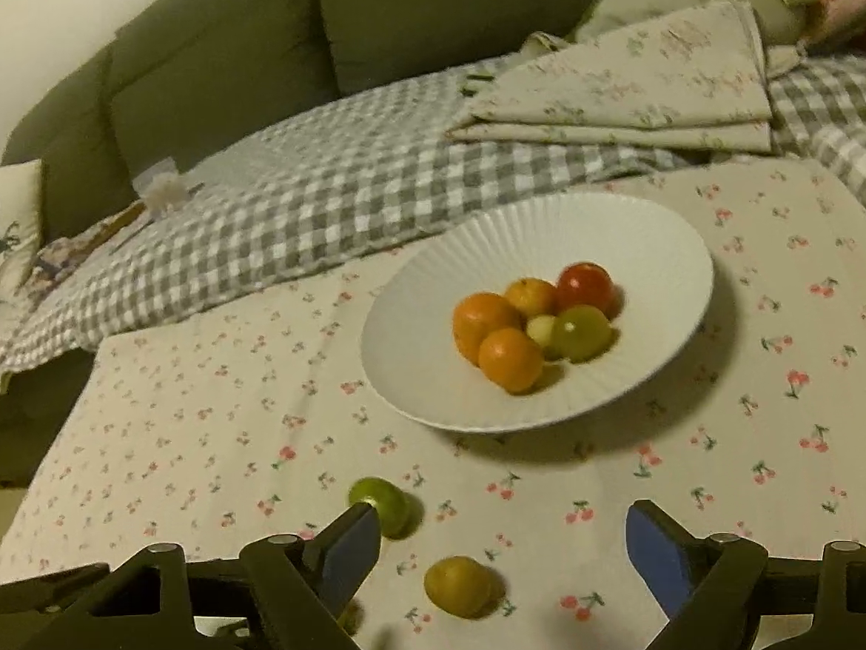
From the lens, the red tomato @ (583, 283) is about 12.2 inches away.
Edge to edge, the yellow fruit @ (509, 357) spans 1.3 inches.
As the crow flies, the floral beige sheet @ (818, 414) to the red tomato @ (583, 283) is 5.8 inches.
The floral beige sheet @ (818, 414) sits 9.3 inches from the camera.
